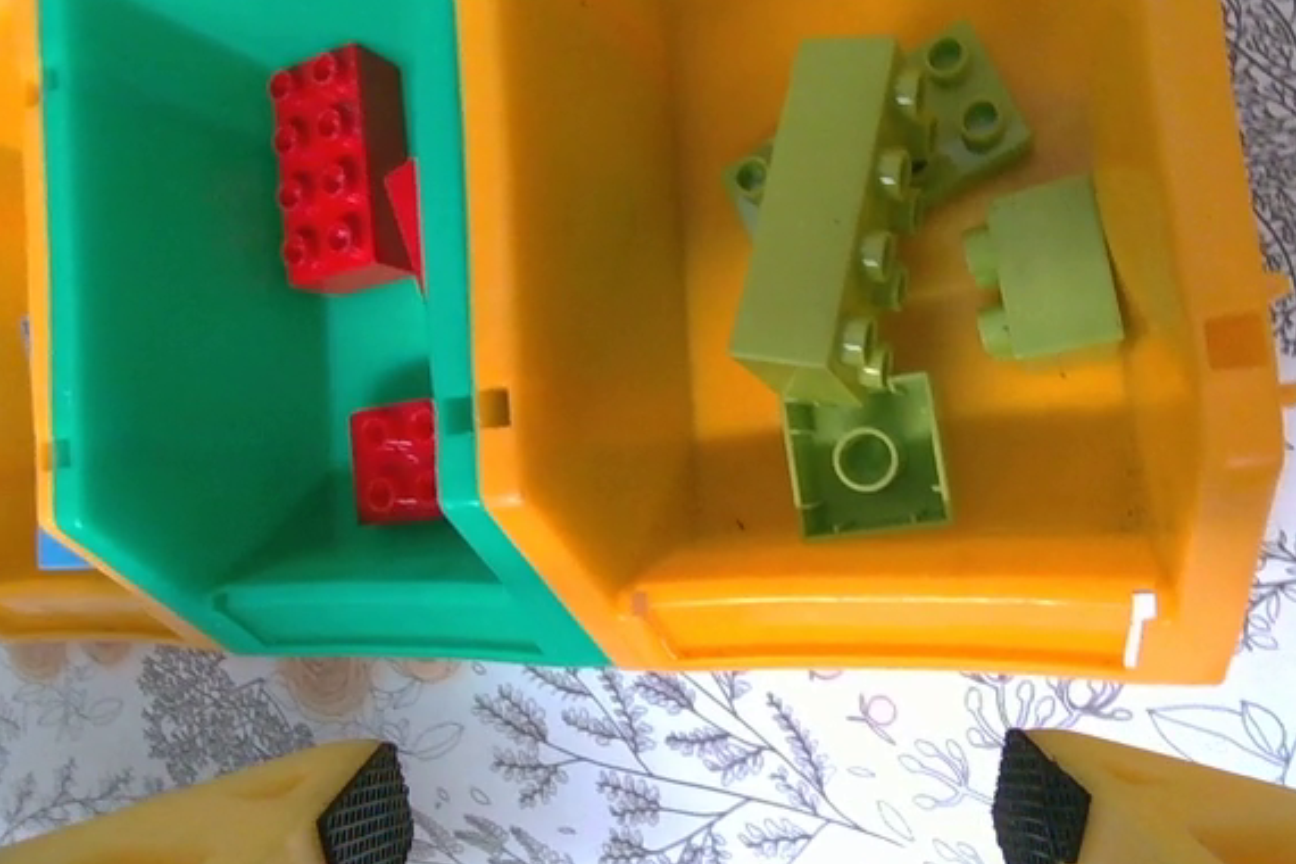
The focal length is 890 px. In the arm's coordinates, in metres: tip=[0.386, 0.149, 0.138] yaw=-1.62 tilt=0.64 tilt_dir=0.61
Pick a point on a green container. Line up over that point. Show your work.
Green container: at (162, 394)
Where the gripper would land: (880, 641)
Error right in the image ≈ -0.172 m
Error up in the image ≈ 0.055 m
Image right, in the arm's axes = (cos(yaw), sin(yaw)) = (cos(-1.62), sin(-1.62)) = (-0.049, -0.999)
Image up, in the arm's axes = (-sin(yaw), cos(yaw)) = (0.999, -0.049)
Move = error right · image right + error up · image up = -0.172 · (-0.049, -0.999) + 0.055 · (0.999, -0.049) = (0.063, 0.169) m
Target = tip + move = (0.386, 0.149) + (0.063, 0.169) = (0.449, 0.318) m
Length of the move = √(0.063² + 0.169²) = 0.180 m
Lined up before moving (within 0.02 m)? 0.180 ≥ 0.02, so no
